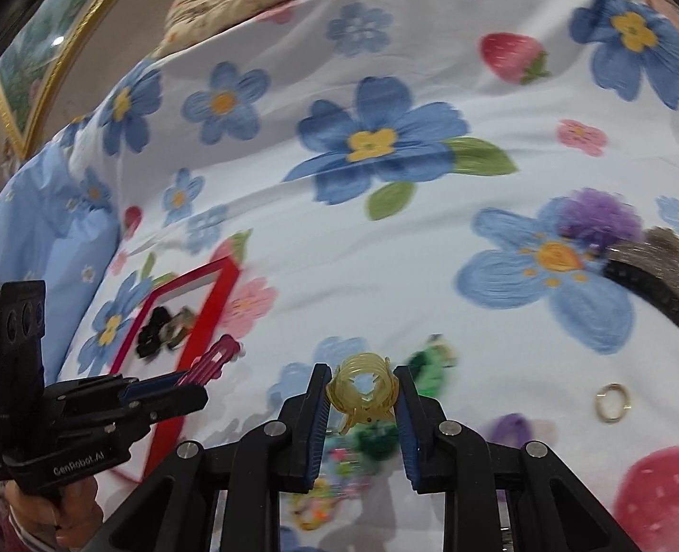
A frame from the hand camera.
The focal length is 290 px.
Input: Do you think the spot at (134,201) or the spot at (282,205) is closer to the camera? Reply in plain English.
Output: Pretty sure it's the spot at (282,205).
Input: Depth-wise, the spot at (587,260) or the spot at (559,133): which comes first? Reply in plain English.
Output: the spot at (587,260)
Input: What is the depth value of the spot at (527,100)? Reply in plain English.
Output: Close to 31.0 cm.
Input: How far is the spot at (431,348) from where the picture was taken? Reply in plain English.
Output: About 17.4 cm from the camera.
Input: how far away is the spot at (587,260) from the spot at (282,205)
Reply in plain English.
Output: Straight line: 36.7 cm.
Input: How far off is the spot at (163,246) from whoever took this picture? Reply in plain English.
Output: The spot at (163,246) sits about 52.6 cm away.
